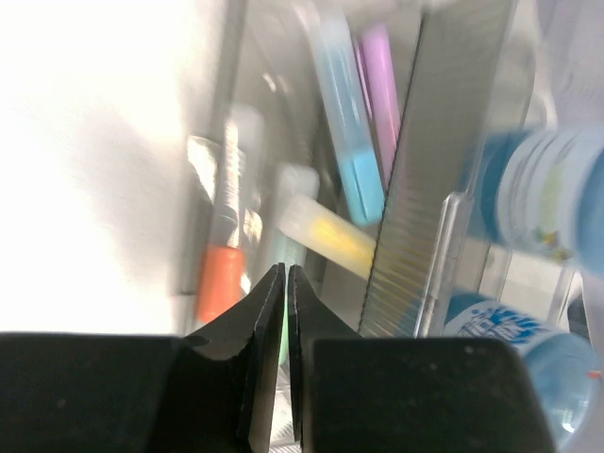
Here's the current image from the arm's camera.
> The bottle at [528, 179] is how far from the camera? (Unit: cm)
The depth is 16.1 cm.
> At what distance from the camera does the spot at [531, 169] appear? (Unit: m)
0.160 m, roughly.
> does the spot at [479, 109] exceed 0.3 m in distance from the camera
no
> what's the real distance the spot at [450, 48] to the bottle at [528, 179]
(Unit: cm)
approx 6.8 cm
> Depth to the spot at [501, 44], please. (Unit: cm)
About 13.9 cm.
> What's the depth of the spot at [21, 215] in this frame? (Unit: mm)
Looks like 220 mm.
